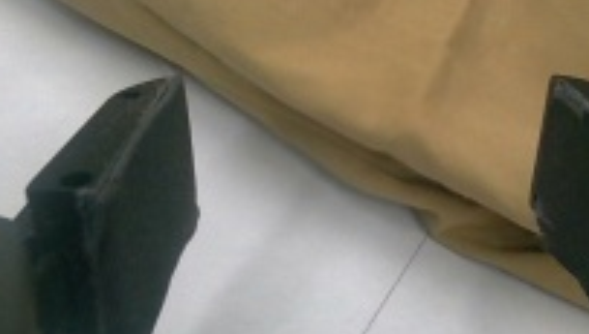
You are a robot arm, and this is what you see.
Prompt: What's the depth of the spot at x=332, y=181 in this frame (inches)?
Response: approx. 7.1 in

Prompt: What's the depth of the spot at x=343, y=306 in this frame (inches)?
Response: approx. 6.3 in

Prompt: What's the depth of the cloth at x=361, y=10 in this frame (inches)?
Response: approx. 7.1 in

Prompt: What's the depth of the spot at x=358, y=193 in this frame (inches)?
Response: approx. 7.1 in

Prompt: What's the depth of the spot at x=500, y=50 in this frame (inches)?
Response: approx. 7.4 in

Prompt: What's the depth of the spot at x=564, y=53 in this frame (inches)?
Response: approx. 7.6 in

